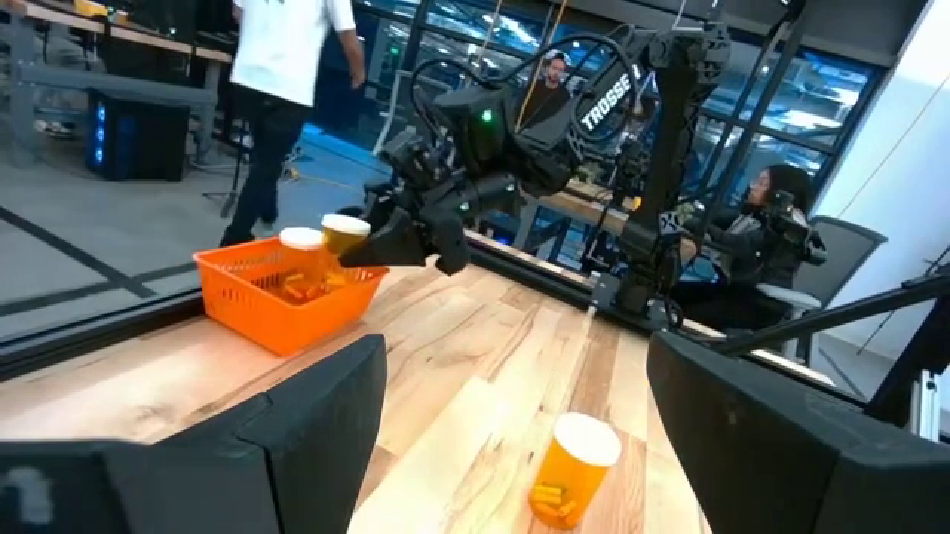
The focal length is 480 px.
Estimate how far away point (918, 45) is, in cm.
294.3
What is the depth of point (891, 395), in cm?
65.2
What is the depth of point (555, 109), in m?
0.540
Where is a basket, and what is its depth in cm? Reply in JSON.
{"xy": [288, 325], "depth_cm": 38.0}
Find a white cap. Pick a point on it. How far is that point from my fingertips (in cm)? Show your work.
Where the fingertips would meet: pixel (523, 355), depth ≈ 11.0 cm
White cap: pixel (585, 435), depth ≈ 31.7 cm
Ahead = object depth - fingertip depth = 31.7 - 11.0 = 20.7 cm
Right of the fingertips ≈ 6.1 cm
Down from the fingertips ≈ 8.9 cm
Straight-line distance = √(ahead² + right² + down²) = √(20.7² + 6.1² + 8.9²) = 23.3 cm
